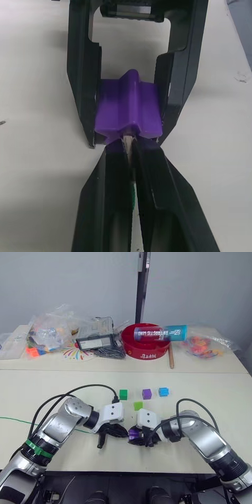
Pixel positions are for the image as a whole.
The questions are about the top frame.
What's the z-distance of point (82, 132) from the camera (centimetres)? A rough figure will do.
11 centimetres

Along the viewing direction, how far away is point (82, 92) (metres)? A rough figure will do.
0.09 metres

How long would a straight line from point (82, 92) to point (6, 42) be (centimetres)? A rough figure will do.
8 centimetres

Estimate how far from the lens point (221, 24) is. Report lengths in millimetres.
157 millimetres

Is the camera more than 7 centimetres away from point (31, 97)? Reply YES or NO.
YES

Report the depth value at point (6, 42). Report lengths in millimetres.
128 millimetres

